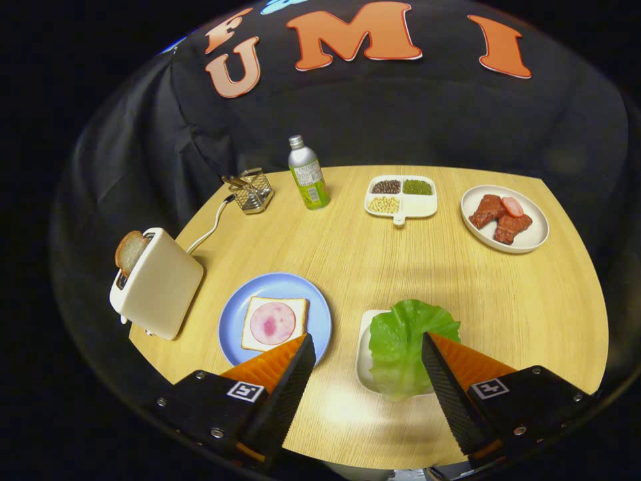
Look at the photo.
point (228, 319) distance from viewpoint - 345 mm
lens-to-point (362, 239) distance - 419 mm
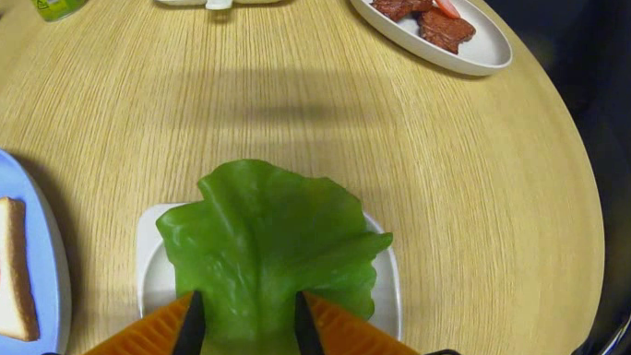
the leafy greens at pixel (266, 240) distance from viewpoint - 144 mm
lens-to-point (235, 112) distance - 198 mm
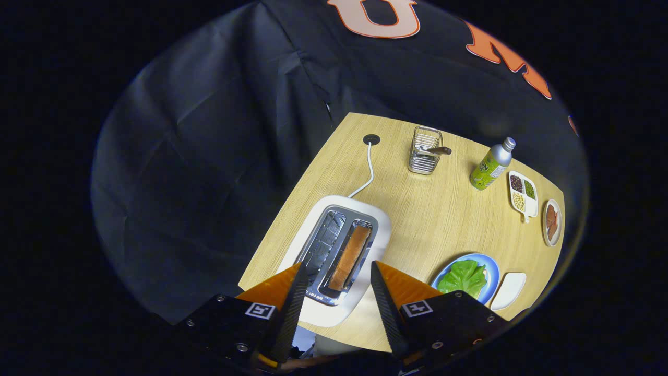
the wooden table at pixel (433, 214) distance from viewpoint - 376 mm
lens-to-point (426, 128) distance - 389 mm
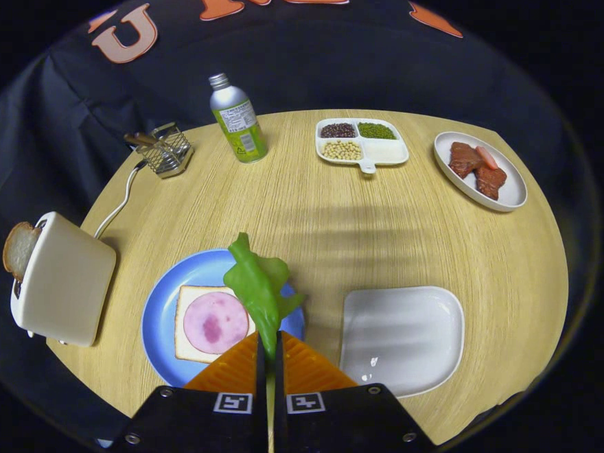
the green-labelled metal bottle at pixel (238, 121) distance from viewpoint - 314 mm
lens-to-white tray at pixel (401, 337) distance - 192 mm
